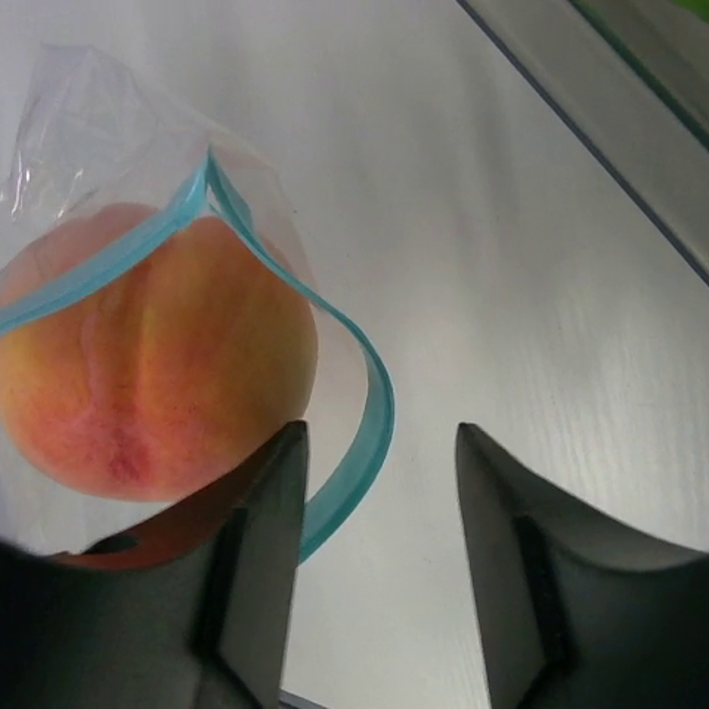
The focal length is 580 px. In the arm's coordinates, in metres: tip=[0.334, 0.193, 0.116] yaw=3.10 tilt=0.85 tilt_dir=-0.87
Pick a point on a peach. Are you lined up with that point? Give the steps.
Peach: pixel (152, 370)
Spot straight below the gripper: (543, 351)
Gap right in the picture ≈ -0.039 m
Gap up in the picture ≈ 0.020 m (as if seen from straight overhead; perspective puts the point's pixel below the landing spot)
Picture right, in the arm's axes = (cos(yaw), sin(yaw)) = (cos(3.10), sin(3.10)) = (-0.999, 0.042)
Picture up, in the arm's axes = (-sin(yaw), cos(yaw)) = (-0.042, -0.999)
Move = gap right × picture right + gap up × picture up = -0.039 × (-0.999, 0.042) + 0.020 × (-0.042, -0.999) = (0.038, -0.022) m
Target = tip + move = (0.334, 0.193) + (0.038, -0.022) = (0.372, 0.171) m
Distance to move = √(0.038² + (-0.022)²) = 0.044 m
Lined up (within 0.02 m)? 0.044 ≥ 0.02, so no
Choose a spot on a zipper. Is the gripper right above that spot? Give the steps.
Zipper: pixel (370, 399)
Spot straight below the gripper: (543, 351)
Gap right in the picture ≈ -0.082 m
Gap up in the picture ≈ -0.035 m
Picture right, in the arm's axes = (cos(yaw), sin(yaw)) = (cos(3.10), sin(3.10)) = (-0.999, 0.042)
Picture up, in the arm's axes = (-sin(yaw), cos(yaw)) = (-0.042, -0.999)
Move = gap right × picture right + gap up × picture up = -0.082 × (-0.999, 0.042) + (-0.035) × (-0.042, -0.999) = (0.083, 0.032) m
Target = tip + move = (0.334, 0.193) + (0.083, 0.032) = (0.417, 0.225) m
Distance to move = √(0.083² + 0.032²) = 0.089 m
Lined up (within 0.02 m)? 0.089 ≥ 0.02, so no
